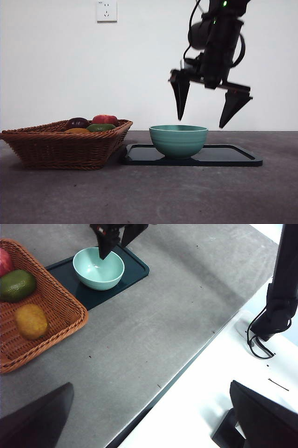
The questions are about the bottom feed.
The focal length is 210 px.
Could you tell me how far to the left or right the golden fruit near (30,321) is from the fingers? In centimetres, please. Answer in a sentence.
The left-right offset of the golden fruit near (30,321) with respect to the end effector is 22.7 cm left.

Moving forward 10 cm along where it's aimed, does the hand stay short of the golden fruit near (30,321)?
yes

